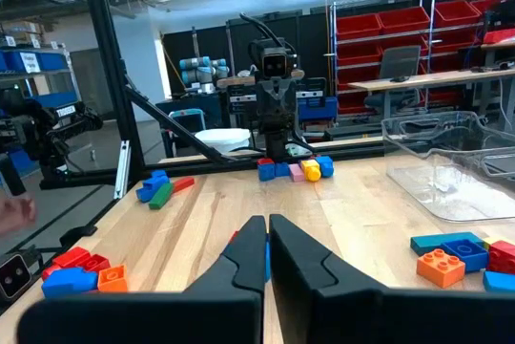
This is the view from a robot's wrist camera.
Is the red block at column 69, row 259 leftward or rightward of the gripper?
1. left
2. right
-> 1
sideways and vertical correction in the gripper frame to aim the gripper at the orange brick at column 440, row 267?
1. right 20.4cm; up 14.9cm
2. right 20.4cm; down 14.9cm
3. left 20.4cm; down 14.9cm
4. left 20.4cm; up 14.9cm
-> 2
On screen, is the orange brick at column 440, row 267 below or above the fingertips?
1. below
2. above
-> 1
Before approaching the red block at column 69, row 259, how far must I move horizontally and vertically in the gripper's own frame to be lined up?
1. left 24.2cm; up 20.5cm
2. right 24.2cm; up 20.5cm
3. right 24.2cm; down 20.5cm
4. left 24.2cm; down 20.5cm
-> 4
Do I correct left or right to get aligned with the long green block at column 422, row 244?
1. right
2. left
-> 1
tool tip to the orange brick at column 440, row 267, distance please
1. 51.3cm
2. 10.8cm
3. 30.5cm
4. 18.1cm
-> 3
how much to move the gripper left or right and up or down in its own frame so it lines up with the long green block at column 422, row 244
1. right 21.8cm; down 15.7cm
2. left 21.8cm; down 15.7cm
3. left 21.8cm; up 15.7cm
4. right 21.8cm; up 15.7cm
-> 1
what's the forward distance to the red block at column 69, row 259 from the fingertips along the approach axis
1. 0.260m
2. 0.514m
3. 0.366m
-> 1
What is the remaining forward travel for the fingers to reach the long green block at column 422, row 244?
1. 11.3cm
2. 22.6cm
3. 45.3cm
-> 2
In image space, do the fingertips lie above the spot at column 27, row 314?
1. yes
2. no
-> 1
